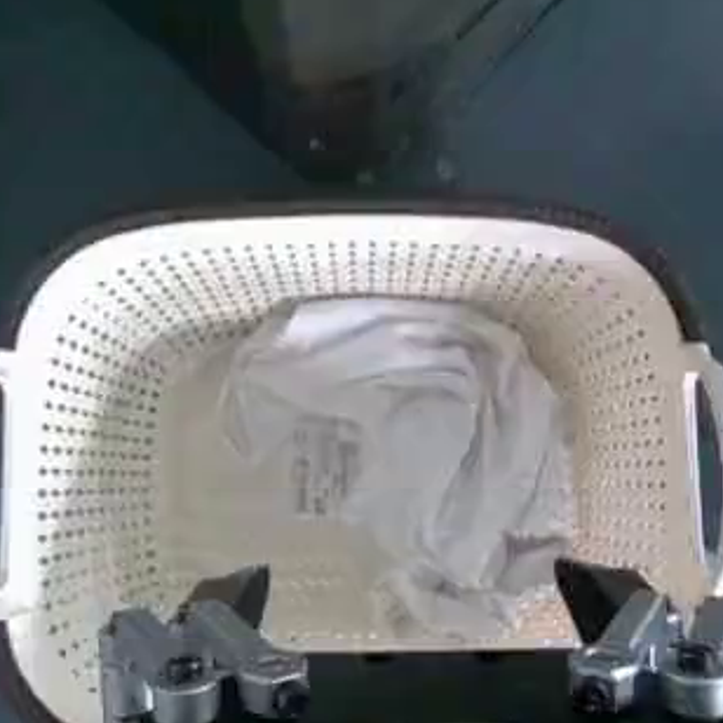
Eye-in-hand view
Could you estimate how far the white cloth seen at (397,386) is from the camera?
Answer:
Roughly 52.0 cm
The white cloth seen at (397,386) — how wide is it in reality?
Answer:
Roughly 24.5 cm
